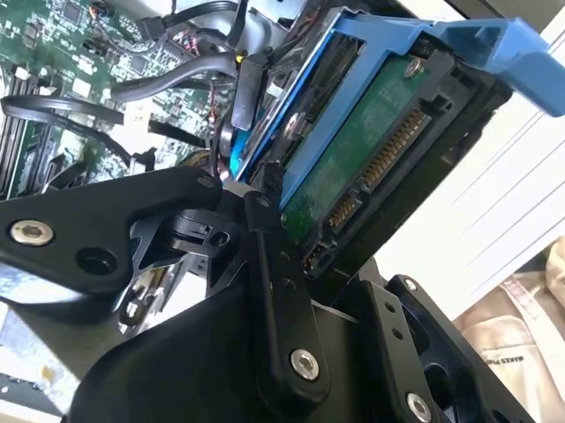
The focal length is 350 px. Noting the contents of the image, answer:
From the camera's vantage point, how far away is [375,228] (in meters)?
0.10

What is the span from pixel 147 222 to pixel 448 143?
3.03 inches

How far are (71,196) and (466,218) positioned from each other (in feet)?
1.30

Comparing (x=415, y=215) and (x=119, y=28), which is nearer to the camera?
(x=119, y=28)

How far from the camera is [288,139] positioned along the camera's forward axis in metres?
0.16

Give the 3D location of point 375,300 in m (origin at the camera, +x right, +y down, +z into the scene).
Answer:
(0.025, 0.024, 0.092)

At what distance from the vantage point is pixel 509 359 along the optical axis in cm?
54.8

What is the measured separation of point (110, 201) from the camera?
0.261 feet

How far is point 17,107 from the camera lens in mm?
182

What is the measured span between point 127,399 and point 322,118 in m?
0.11

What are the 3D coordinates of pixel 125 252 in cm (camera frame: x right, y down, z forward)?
(-3.1, 0.8, 7.0)

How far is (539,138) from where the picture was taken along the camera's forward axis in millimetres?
336

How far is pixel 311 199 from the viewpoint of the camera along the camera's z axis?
0.12 metres

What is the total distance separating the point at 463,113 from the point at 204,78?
0.26m

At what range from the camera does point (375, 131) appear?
10.0 centimetres

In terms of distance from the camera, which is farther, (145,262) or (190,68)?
(190,68)

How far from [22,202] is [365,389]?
0.08 metres

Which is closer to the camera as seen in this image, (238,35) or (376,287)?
(376,287)

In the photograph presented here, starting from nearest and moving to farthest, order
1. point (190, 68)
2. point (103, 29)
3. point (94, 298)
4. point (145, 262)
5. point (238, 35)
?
point (94, 298)
point (145, 262)
point (190, 68)
point (238, 35)
point (103, 29)

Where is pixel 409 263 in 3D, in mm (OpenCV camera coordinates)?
(153, 64, 417)

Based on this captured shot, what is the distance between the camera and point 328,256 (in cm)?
10.5

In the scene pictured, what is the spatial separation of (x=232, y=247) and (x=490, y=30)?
0.09 m

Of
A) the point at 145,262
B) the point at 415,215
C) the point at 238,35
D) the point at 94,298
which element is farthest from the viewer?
the point at 415,215
